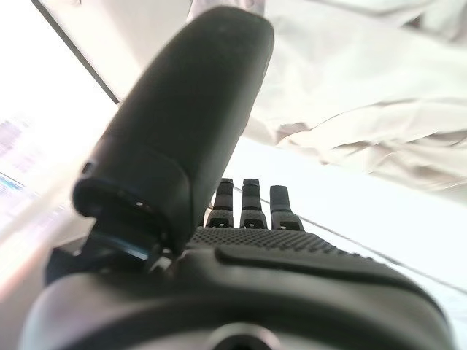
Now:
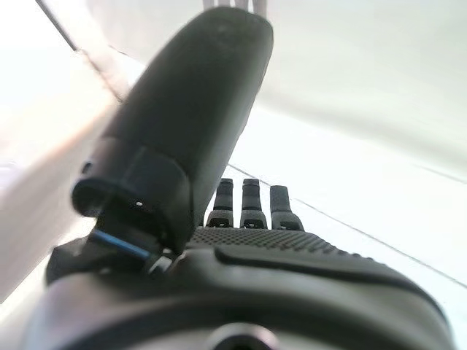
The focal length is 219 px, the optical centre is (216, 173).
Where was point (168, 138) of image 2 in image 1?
on the gripper
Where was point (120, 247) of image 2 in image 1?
on the gripper
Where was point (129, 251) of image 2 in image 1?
on the gripper
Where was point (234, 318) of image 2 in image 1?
on the gripper
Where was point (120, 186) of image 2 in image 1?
on the gripper
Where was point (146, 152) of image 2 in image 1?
on the gripper
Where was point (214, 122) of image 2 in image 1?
on the gripper
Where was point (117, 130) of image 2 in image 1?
on the gripper
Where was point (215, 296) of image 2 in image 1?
on the gripper
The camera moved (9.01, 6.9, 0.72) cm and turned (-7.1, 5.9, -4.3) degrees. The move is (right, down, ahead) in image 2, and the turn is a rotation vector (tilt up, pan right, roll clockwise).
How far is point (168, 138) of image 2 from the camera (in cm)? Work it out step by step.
Match in image 1: it moves with the camera, so can't triangulate
Estimated depth ≈ 5.2 cm
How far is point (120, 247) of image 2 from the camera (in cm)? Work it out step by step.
Match in image 1: it moves with the camera, so can't triangulate
Estimated depth ≈ 4.9 cm
